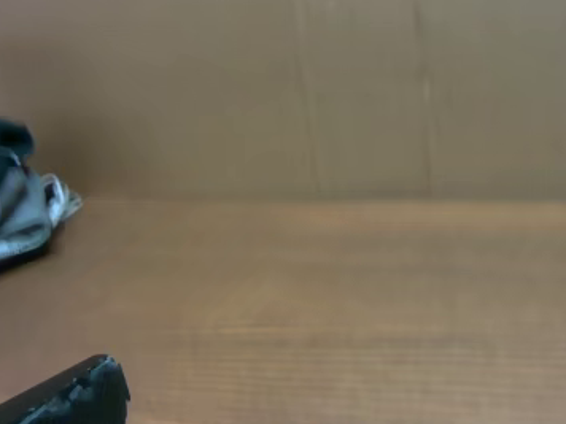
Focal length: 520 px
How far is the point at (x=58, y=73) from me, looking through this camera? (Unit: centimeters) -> approx. 76.6cm
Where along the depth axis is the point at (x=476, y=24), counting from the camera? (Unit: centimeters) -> approx. 53.4cm
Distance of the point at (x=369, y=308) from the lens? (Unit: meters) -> approx. 0.445m
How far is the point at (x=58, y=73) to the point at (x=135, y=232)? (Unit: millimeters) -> approx. 265mm
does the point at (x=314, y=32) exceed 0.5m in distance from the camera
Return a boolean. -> true
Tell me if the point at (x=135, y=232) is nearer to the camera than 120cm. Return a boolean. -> true
